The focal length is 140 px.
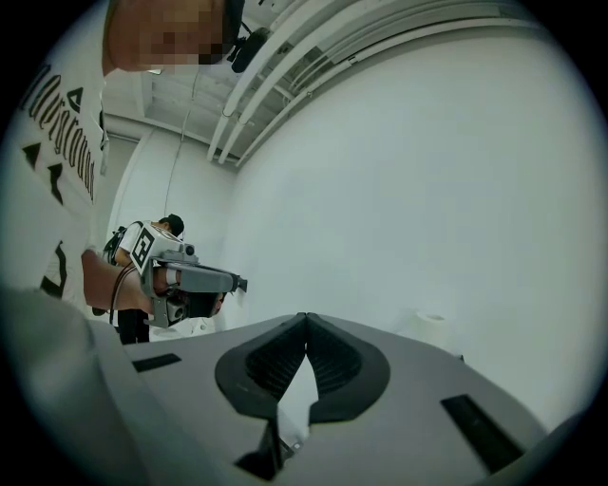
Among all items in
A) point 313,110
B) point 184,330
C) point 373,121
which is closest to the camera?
point 373,121

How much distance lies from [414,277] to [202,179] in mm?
2394

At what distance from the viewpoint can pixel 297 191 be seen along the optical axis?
730 millimetres

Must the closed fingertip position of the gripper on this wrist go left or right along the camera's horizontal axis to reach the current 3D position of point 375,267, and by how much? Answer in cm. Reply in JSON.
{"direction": "right", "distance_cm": 21.1}

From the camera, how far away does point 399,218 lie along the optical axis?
1.181 ft

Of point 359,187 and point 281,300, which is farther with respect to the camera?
point 281,300

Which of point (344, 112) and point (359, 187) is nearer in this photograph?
point (359, 187)

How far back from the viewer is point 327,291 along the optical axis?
48.7cm

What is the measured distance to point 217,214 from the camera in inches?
70.36

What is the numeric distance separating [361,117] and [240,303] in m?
1.376

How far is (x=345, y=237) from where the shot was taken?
1.570 ft

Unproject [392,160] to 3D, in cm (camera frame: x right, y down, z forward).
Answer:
(28.9, -27.0, 39.2)

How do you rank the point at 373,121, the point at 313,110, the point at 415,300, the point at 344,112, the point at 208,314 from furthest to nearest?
the point at 313,110, the point at 344,112, the point at 373,121, the point at 415,300, the point at 208,314

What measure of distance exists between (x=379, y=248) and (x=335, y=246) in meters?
0.155

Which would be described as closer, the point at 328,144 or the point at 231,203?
the point at 328,144

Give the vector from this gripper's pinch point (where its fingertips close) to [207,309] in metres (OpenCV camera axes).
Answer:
(-0.152, 0.057, 0.088)

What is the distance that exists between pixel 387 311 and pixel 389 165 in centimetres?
45.1

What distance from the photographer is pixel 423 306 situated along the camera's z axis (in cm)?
27.5

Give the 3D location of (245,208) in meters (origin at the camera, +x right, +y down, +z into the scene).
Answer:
(-0.570, -0.326, 1.289)

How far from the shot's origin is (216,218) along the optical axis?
177.9 cm

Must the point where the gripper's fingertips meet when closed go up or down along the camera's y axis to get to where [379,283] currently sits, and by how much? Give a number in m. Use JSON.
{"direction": "down", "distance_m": 0.063}

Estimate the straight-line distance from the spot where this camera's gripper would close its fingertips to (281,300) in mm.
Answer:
603

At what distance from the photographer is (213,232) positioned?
5.703ft

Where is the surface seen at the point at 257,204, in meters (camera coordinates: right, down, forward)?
(-0.377, -0.301, 1.086)

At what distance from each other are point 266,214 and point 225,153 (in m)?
1.402

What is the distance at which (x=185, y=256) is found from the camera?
0.669 ft

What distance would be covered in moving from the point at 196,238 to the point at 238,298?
115.4 cm
